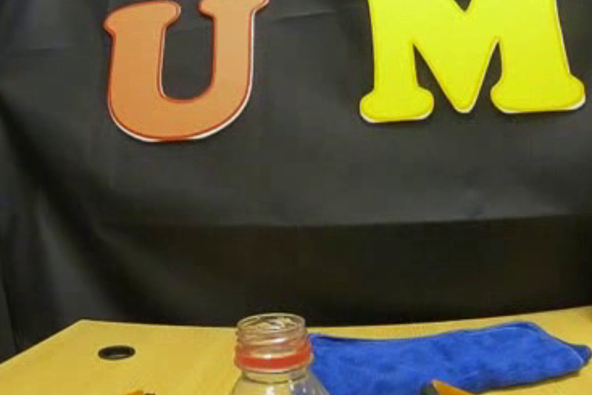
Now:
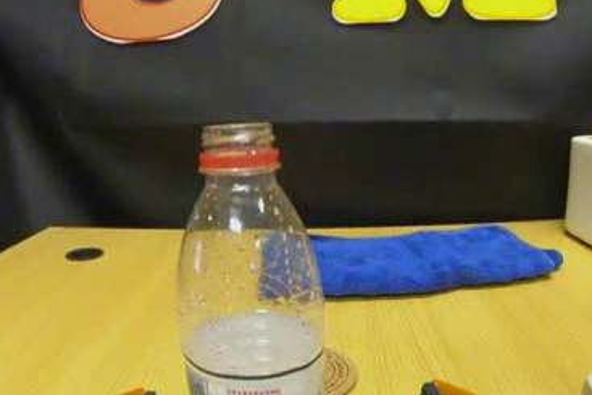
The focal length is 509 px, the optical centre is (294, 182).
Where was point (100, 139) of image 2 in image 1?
[132, 234]
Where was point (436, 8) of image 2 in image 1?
[464, 104]
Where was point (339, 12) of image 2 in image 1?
[367, 110]
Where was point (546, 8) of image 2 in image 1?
[573, 97]
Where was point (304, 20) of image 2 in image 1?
[332, 118]
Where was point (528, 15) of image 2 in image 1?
[556, 105]
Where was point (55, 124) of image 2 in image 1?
[87, 218]
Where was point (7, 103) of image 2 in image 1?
[38, 194]
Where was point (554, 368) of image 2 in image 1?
out of view
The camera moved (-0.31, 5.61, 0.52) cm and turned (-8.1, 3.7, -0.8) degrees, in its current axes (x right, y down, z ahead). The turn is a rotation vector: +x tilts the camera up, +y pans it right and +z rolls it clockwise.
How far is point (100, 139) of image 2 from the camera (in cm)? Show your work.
In image 1: (132, 234)
Lens distortion: too large to triangulate
Estimated depth: about 73.1 cm
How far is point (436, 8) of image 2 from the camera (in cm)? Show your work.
In image 1: (464, 104)
Lens distortion: too large to triangulate
Estimated depth: about 63.5 cm
